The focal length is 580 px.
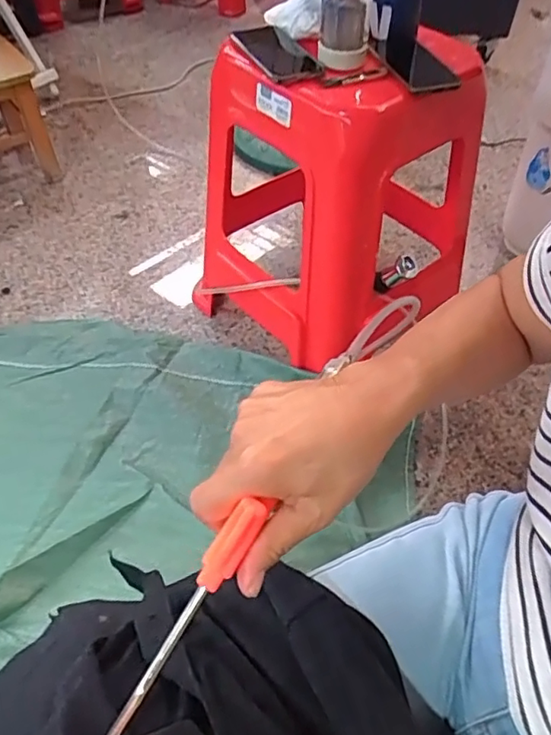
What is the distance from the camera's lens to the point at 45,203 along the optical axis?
137.3 centimetres

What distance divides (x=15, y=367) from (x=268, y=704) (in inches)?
34.33

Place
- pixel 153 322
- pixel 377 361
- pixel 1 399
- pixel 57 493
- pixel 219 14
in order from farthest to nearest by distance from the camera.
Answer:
pixel 219 14
pixel 153 322
pixel 1 399
pixel 57 493
pixel 377 361

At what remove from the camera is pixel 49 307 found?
1170 mm

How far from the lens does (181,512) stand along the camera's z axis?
88.7 cm

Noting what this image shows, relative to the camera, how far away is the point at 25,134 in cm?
137.4

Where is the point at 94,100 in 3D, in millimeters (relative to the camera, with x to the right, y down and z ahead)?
(-514, -764, 1672)

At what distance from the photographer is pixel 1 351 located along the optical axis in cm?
108.5

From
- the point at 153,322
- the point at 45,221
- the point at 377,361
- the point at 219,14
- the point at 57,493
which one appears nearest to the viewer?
the point at 377,361

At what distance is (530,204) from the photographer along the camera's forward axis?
1.077 meters

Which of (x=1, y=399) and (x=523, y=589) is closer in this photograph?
(x=523, y=589)

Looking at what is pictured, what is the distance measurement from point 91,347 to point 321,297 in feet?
1.574

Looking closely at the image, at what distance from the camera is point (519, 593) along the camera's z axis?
15.53 inches

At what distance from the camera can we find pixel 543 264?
340 millimetres

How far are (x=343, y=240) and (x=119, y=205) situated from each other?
0.772 m

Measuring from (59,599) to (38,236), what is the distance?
81.5cm

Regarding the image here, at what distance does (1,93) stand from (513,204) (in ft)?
3.592

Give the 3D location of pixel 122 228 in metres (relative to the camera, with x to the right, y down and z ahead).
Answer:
(-0.347, -0.317, 1.337)

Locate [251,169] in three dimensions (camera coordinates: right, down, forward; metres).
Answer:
(-0.059, -0.495, 1.448)

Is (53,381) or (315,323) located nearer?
(315,323)

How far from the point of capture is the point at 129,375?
1033 millimetres

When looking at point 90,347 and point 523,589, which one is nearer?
point 523,589

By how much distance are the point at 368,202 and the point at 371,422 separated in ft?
1.775
